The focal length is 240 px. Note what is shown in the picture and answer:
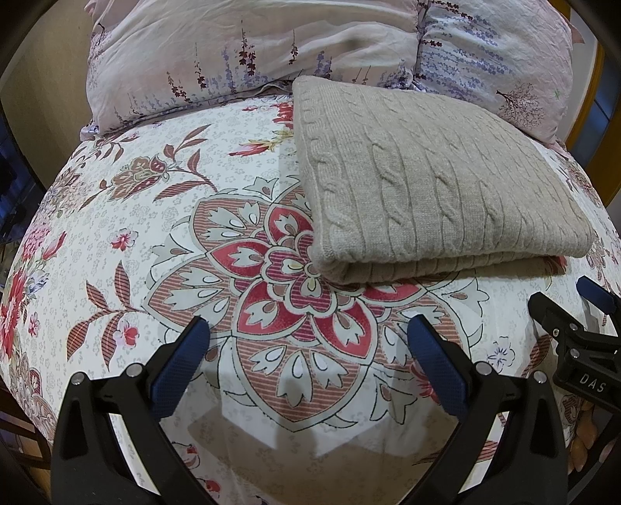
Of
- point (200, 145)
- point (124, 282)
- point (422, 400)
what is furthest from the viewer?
point (200, 145)

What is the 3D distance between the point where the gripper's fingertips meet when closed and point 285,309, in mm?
17

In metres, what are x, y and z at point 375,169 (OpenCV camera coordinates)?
(0.033, -0.042, 0.110)

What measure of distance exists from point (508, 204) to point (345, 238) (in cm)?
9.8

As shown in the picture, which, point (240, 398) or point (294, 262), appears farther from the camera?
point (294, 262)

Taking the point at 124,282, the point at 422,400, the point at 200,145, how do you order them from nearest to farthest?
the point at 422,400 → the point at 124,282 → the point at 200,145

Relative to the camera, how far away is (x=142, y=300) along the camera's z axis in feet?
0.397

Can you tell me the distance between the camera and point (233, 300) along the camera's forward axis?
12.3 cm

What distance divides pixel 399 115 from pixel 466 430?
174mm

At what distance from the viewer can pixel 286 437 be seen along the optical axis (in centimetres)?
8.7

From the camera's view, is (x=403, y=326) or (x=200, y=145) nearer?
(x=403, y=326)

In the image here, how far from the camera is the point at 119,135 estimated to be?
9.90 inches

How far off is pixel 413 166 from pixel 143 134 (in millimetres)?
336

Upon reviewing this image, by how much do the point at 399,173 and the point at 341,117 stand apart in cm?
6.1

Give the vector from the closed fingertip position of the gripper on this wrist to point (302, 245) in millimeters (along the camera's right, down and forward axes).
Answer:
(-4, -40, 10)

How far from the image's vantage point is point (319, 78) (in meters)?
0.216

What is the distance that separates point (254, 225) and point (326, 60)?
241mm

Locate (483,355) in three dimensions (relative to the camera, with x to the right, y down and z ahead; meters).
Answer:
(0.105, 0.060, 0.106)

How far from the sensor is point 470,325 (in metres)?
0.117

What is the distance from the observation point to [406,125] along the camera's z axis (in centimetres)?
12.8

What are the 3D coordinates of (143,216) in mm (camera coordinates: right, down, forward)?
(-133, -30, 157)

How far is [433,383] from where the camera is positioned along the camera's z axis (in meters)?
0.077

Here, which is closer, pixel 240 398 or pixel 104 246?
pixel 240 398

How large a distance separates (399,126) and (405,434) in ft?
0.565

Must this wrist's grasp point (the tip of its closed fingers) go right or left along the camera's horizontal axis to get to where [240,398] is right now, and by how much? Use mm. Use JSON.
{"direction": "left", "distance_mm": 33}

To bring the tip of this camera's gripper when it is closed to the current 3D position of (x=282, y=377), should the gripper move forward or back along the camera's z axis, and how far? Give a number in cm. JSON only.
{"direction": "back", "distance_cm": 2.8}

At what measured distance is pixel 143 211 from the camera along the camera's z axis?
161 millimetres
